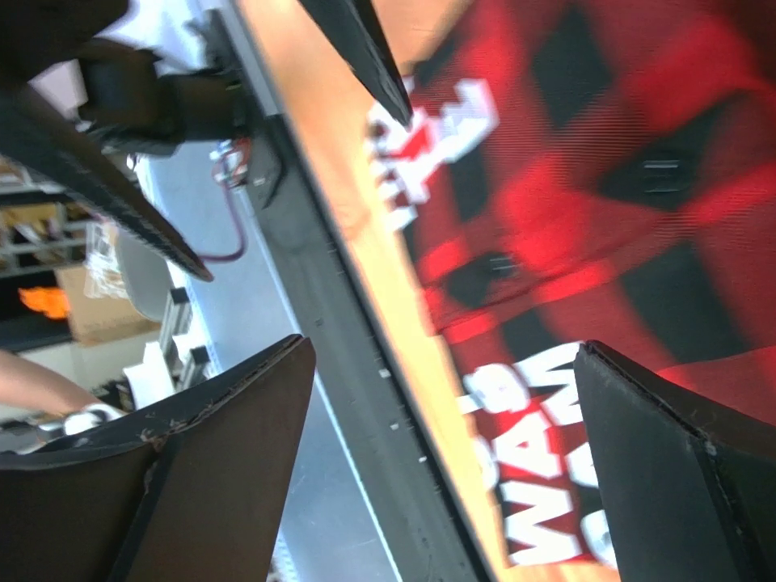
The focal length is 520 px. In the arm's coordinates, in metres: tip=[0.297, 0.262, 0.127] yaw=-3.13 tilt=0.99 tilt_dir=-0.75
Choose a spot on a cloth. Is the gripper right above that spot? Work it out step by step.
Cloth: at (674, 191)
Where the gripper would land: (602, 293)
Gap right in the image: about 0.025 m
Gap up in the image: about 0.042 m
Image right, in the arm's axes = (cos(yaw), sin(yaw)) = (cos(-3.13), sin(-3.13)) = (-1.000, -0.012)
Image up, in the arm's axes = (-sin(yaw), cos(yaw)) = (0.012, -1.000)
Move = gap right * image right + gap up * image up = 0.025 * (-1.000, -0.012) + 0.042 * (0.012, -1.000) = (-0.024, -0.042) m
New position = tip + move = (0.297, 0.262) + (-0.024, -0.042) = (0.273, 0.220) m
Length of the move = sqrt((-0.024)^2 + (-0.042)^2) = 0.048 m
Lined up (within 0.02 m)? 0.048 >= 0.02, so no
